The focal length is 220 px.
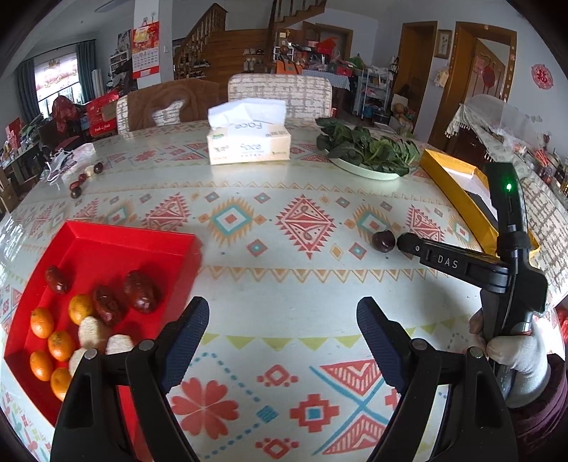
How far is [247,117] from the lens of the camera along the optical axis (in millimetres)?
329

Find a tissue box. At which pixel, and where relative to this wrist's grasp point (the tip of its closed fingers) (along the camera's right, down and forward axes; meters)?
(249, 144), offset (-0.056, -0.190, 0.199)

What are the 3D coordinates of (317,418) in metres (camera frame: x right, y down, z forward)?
(0.026, 0.135, 0.123)

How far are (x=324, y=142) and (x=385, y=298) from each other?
0.309 m

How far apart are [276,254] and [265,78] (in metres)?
0.765

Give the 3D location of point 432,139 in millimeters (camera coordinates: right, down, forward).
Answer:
(1899, -1271, 2095)

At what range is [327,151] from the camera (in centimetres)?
37.2

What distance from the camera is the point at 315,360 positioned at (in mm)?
157

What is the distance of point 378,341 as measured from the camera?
3.23 inches

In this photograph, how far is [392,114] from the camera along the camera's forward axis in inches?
113.43

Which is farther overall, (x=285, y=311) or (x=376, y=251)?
(x=376, y=251)

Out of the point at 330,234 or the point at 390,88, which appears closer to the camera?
the point at 330,234

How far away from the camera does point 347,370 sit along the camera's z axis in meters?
0.151

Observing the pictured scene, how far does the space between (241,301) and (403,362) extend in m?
0.153

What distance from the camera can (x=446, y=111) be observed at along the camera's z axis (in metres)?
1.702

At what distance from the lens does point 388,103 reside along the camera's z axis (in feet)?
9.643

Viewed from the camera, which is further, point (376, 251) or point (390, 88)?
point (390, 88)

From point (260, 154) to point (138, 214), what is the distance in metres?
0.216

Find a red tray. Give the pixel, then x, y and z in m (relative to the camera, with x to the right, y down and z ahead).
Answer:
[117, 245], at (-0.207, 0.008, 0.215)
